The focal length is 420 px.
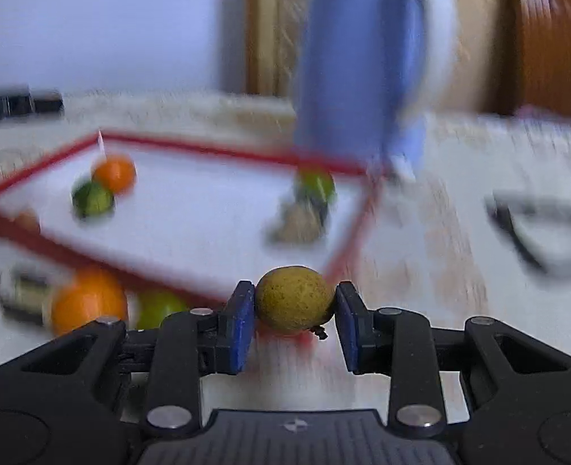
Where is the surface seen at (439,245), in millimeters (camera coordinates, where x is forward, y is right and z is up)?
(315, 119, -11)

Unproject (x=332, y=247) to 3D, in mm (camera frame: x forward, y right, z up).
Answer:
(307, 34, -11)

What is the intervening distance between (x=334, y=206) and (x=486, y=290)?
14.5cm

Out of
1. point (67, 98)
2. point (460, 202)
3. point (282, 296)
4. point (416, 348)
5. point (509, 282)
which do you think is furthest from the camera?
point (67, 98)

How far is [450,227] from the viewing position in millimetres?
337

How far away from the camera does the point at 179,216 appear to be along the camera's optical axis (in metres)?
0.34

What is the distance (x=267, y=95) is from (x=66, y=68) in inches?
22.70

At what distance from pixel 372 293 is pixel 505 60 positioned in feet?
3.14

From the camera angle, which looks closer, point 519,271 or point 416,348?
point 416,348

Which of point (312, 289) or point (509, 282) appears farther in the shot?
point (509, 282)

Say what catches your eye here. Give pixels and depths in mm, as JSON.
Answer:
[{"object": "lime-green fruit", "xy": [315, 184], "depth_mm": 333}, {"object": "red-rimmed white tray", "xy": [186, 209], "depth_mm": 353}, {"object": "small yellow-green fruit", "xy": [294, 304], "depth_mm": 131}, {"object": "dark green fruit", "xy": [92, 199], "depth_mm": 324}]

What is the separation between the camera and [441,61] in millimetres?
322

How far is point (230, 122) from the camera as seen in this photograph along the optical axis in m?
0.57

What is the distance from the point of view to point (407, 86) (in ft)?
1.23

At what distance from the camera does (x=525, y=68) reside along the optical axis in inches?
32.98

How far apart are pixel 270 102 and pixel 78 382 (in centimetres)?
64.4

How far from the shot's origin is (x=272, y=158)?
0.39m

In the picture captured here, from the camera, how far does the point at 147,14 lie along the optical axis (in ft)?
3.06
